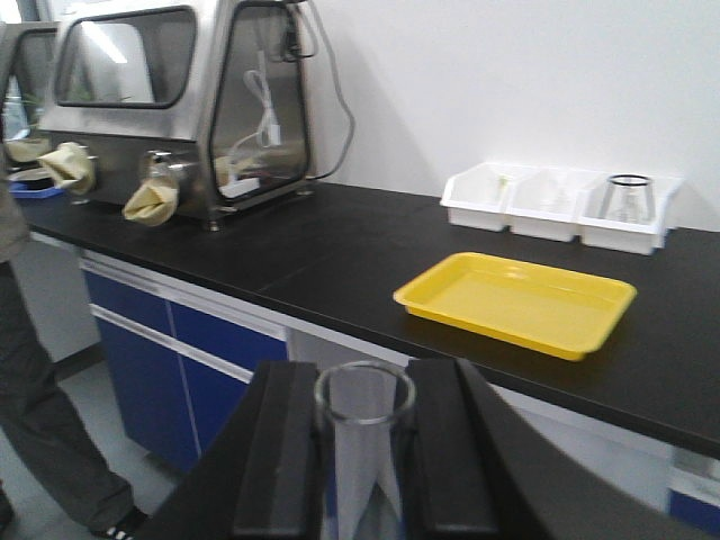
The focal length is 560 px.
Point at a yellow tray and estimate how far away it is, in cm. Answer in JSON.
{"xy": [556, 312], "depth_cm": 90.5}
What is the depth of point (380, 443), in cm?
9.5
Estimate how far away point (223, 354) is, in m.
1.22
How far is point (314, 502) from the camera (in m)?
0.08
